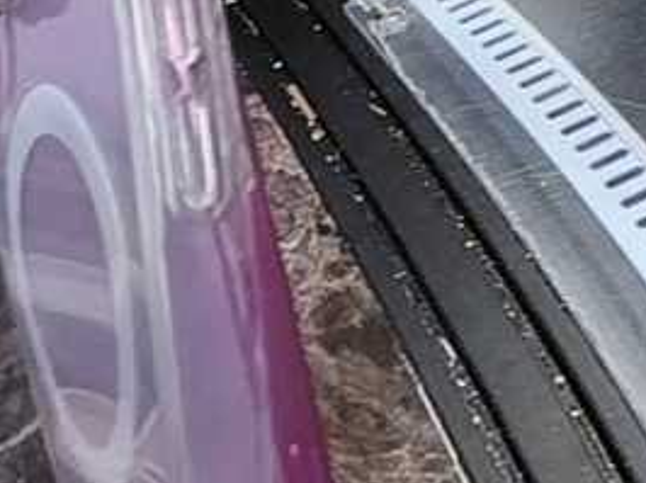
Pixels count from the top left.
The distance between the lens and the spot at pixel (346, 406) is 29cm.
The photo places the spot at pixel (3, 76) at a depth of 11cm.
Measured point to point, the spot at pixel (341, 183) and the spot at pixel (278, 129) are 5cm apart.
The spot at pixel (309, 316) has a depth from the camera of 32cm.
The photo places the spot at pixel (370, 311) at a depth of 31cm.
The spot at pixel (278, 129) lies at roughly 38cm from the camera.
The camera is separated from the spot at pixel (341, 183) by 36cm.
